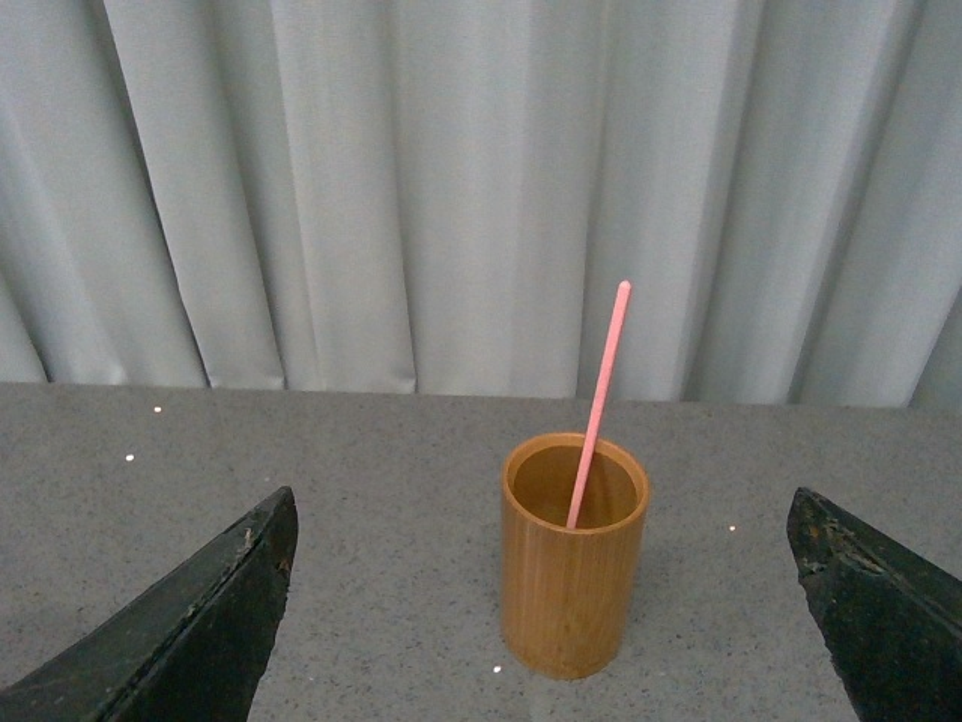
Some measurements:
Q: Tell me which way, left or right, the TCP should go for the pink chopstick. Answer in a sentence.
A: The pink chopstick is positioned to the gripper's right.
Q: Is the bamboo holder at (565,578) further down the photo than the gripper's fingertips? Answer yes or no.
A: Yes.
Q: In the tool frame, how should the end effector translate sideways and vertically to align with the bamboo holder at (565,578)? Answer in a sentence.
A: The sideways and vertical offset from the gripper's axis to the bamboo holder at (565,578) is 1.4 inches right and 7.3 inches down.
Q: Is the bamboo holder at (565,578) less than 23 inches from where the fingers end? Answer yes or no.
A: Yes
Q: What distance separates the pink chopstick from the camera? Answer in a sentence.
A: The depth at the pink chopstick is 13.7 inches.
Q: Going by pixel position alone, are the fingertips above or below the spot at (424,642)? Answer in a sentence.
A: In the frame, the fingertips are above the spot at (424,642).
